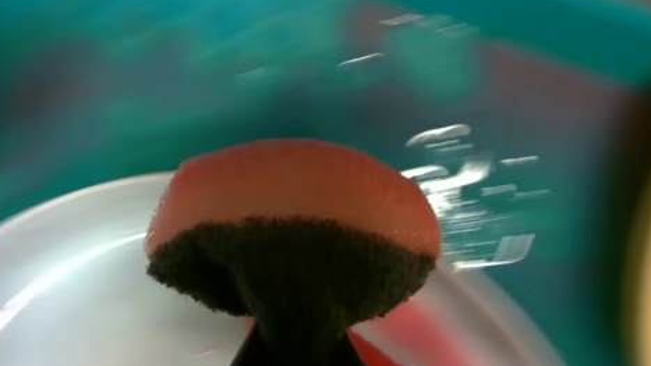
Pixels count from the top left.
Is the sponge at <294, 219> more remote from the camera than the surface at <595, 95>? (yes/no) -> no
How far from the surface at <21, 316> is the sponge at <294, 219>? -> 92 mm
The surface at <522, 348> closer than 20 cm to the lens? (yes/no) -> yes
